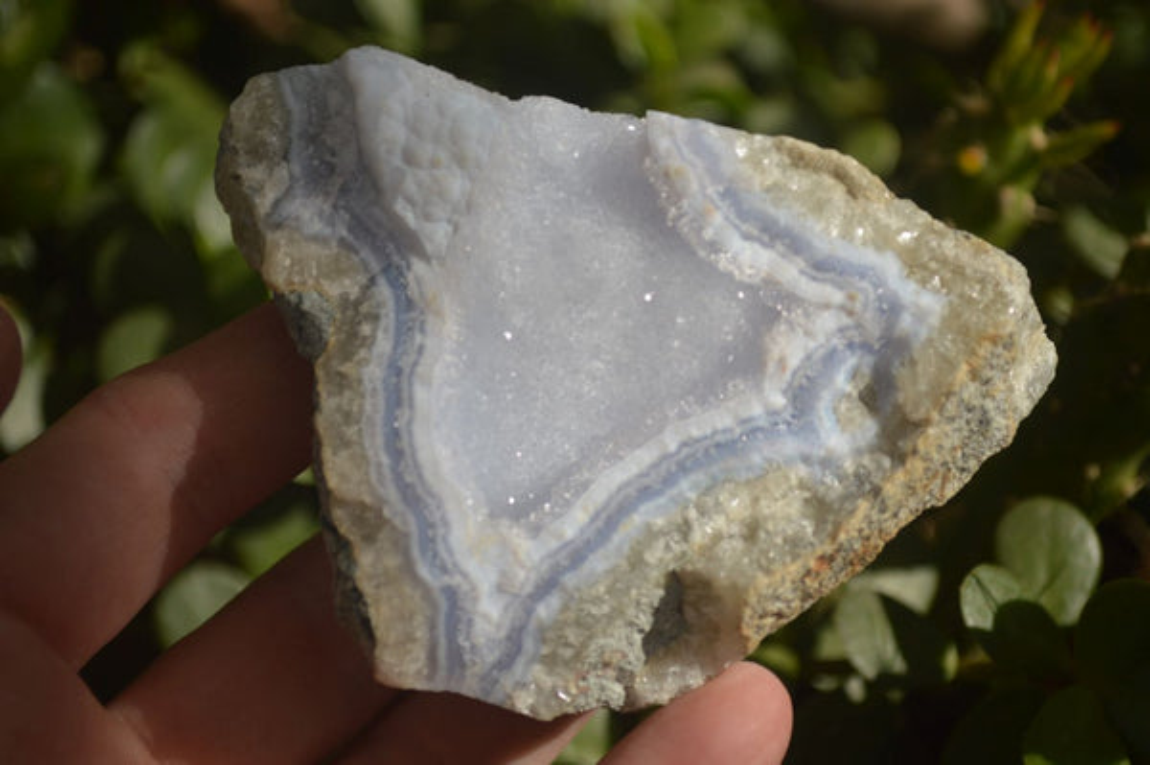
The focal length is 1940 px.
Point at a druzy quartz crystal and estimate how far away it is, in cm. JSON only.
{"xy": [608, 370], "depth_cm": 23.1}
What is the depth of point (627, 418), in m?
0.230
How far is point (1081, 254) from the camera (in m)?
0.280
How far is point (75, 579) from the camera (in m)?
0.237
